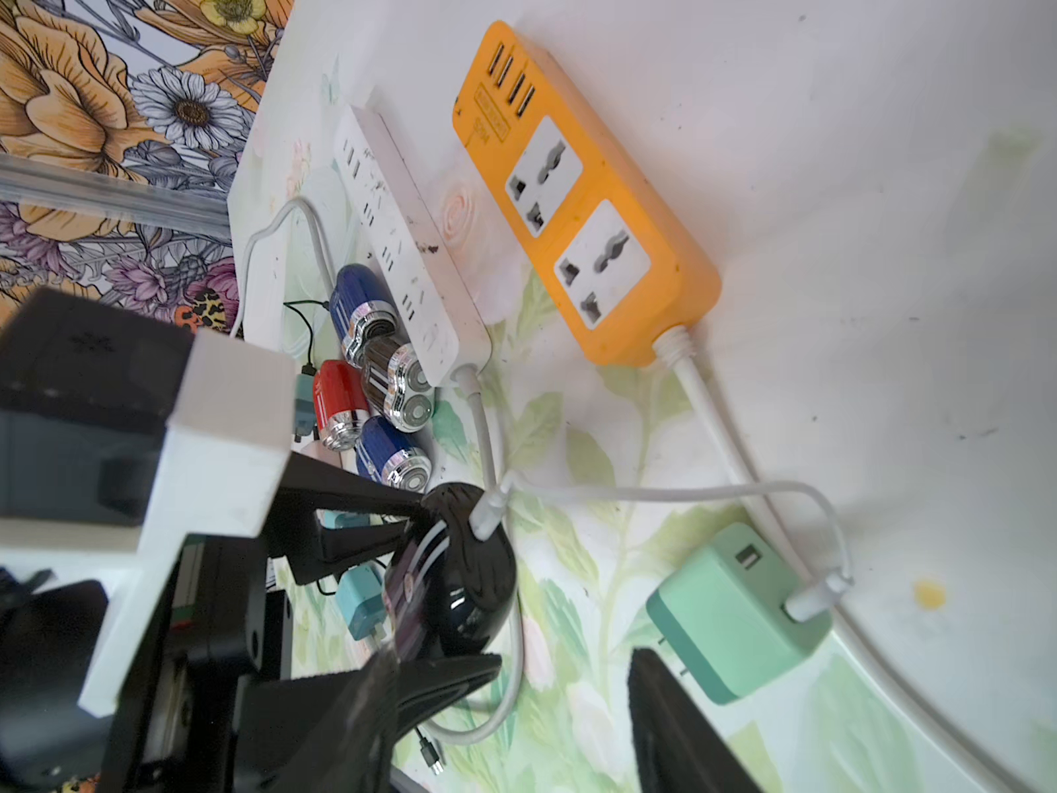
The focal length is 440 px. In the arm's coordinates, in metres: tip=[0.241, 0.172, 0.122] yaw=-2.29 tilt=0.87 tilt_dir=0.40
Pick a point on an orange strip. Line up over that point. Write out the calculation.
Orange strip: pixel (583, 198)
Going straight down, the gripper lands at: (698, 550)
Offset right in the image: about -0.051 m
Offset up in the image: about 0.119 m
Image right, in the arm's axes = (cos(yaw), sin(yaw)) = (cos(-2.29), sin(-2.29)) = (-0.659, -0.752)
Image up, in the arm's axes = (-sin(yaw), cos(yaw)) = (0.752, -0.659)
Move = offset right * image right + offset up * image up = -0.051 * (-0.659, -0.752) + 0.119 * (0.752, -0.659) = (0.123, -0.040) m
Target = tip + move = (0.241, 0.172) + (0.123, -0.040) = (0.364, 0.132) m
Length of the move = sqrt(0.123^2 + (-0.040)^2) = 0.129 m
Lined up to begin with (within 0.02 m)? 0.129 >= 0.02, so no
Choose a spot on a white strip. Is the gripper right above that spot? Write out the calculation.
White strip: pixel (403, 254)
Going straight down, the gripper lands at: (698, 550)
Offset right in the image: about -0.200 m
Offset up in the image: about 0.122 m
Image right, in the arm's axes = (cos(yaw), sin(yaw)) = (cos(-2.29), sin(-2.29)) = (-0.659, -0.752)
Image up, in the arm's axes = (-sin(yaw), cos(yaw)) = (0.752, -0.659)
Move = offset right * image right + offset up * image up = -0.200 * (-0.659, -0.752) + 0.122 * (0.752, -0.659) = (0.224, 0.070) m
Target = tip + move = (0.241, 0.172) + (0.224, 0.070) = (0.465, 0.242) m
Length of the move = sqrt(0.224^2 + 0.070^2) = 0.235 m
Lined up (within 0.02 m)? 0.235 >= 0.02, so no
